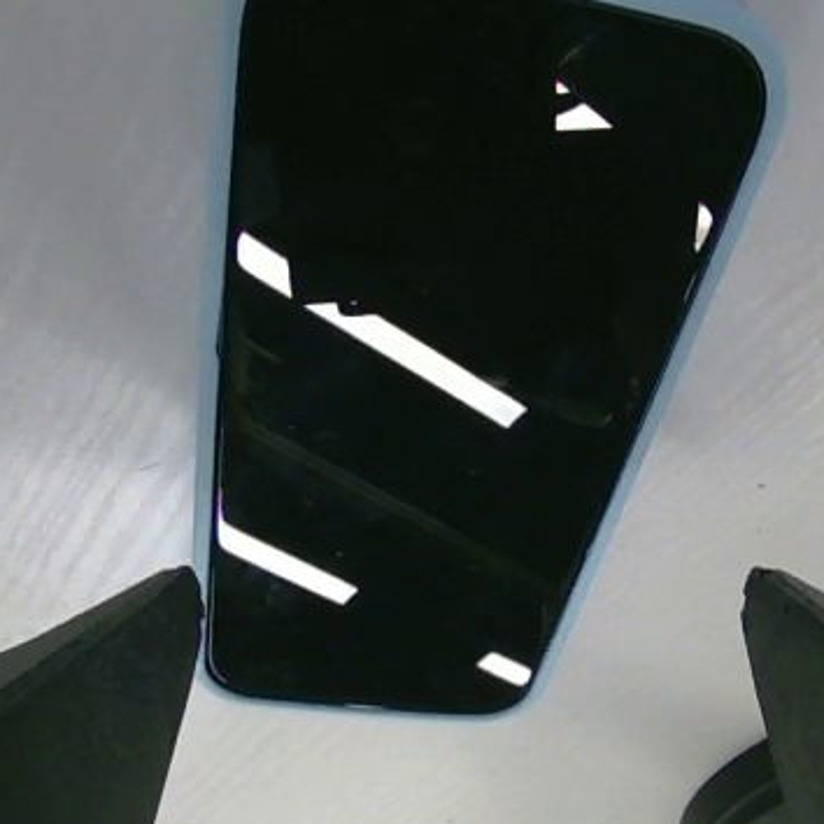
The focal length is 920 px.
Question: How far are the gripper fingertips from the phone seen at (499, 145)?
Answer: 6.8 centimetres.

